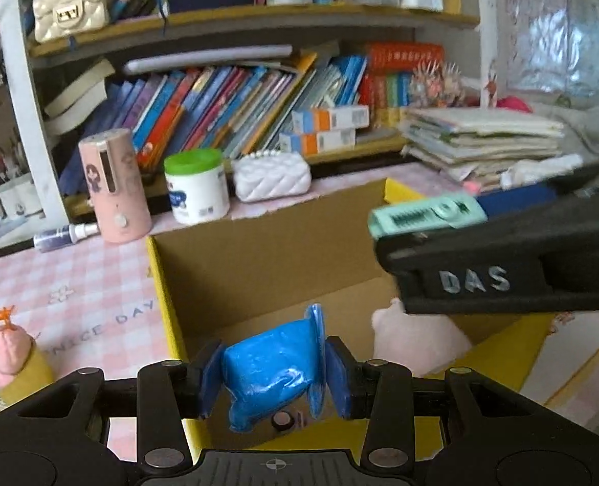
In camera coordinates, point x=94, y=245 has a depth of 21.7 inches.
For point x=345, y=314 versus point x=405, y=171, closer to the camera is point x=345, y=314.
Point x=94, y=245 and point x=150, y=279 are 6.7 inches apart.
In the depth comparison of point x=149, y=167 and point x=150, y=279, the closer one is point x=150, y=279.
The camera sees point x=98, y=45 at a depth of 21.2 inches.
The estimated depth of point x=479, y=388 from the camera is 3.3 inches.
